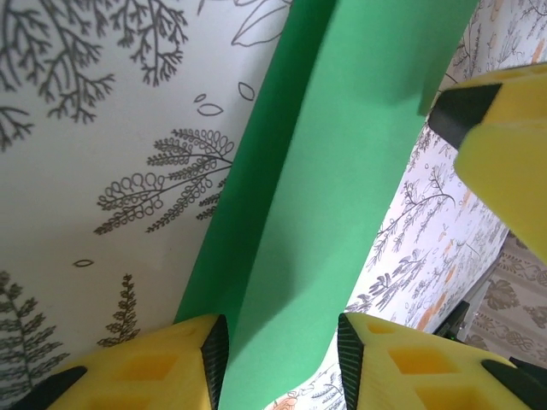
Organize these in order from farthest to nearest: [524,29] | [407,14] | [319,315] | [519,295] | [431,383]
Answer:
[519,295] → [524,29] → [319,315] → [407,14] → [431,383]

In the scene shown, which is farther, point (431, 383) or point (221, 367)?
point (221, 367)

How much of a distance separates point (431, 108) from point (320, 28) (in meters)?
0.077

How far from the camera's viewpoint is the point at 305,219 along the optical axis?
0.337 feet

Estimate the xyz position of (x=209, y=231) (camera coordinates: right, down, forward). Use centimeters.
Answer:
(-1.7, 0.7, 8.4)

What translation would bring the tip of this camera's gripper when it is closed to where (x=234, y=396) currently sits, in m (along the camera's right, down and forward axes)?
(-0.016, 0.031, 0.018)

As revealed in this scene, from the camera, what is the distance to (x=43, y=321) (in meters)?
0.062

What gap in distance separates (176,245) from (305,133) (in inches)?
1.71

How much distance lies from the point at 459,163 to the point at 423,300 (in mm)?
228

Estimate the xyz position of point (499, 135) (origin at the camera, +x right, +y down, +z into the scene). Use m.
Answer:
(0.057, -0.018, 0.084)

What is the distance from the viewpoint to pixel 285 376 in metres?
0.136

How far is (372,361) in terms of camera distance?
65 millimetres

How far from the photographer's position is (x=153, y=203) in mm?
69

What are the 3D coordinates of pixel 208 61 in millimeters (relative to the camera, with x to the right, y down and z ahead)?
(-13, -29, 66)

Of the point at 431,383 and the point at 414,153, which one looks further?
the point at 414,153

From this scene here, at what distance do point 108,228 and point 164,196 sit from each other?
1.3 cm

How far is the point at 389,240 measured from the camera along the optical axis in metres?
0.175

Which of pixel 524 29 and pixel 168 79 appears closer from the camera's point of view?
pixel 168 79

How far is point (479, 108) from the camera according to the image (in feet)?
0.385

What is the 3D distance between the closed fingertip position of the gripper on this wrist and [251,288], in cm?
1.4

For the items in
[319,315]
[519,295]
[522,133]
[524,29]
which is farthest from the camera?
[519,295]

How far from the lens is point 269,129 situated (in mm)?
84

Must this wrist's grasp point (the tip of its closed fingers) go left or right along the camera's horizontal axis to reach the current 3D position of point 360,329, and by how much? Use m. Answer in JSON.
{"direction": "right", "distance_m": 0.018}

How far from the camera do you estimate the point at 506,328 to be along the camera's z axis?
2.047ft

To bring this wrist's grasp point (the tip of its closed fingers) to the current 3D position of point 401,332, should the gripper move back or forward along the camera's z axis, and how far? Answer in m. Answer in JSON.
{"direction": "back", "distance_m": 0.019}

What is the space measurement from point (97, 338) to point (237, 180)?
0.047 meters

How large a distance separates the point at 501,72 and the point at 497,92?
2.6 cm
